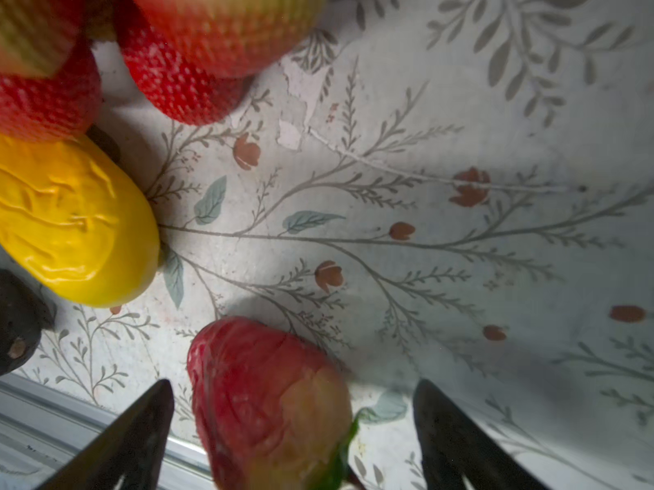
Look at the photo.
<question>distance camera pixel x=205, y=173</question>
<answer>Roughly 111 mm</answer>
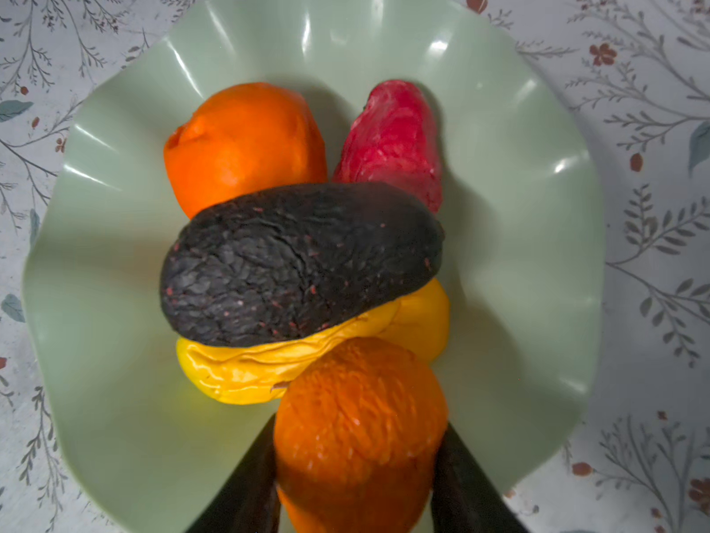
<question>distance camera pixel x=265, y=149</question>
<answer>Roughly 115 mm</answer>
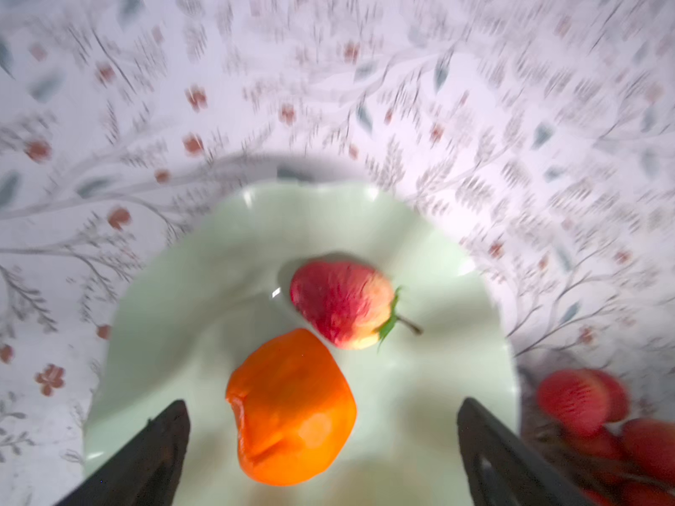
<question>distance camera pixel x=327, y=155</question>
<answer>Roughly 242 mm</answer>
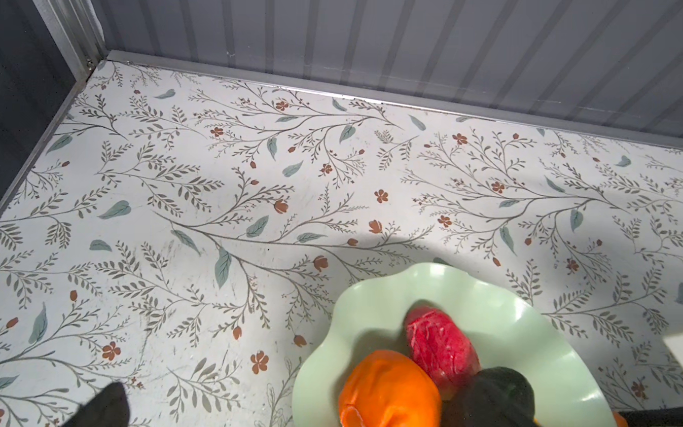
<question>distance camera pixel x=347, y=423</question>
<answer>Roughly 245 mm</answer>
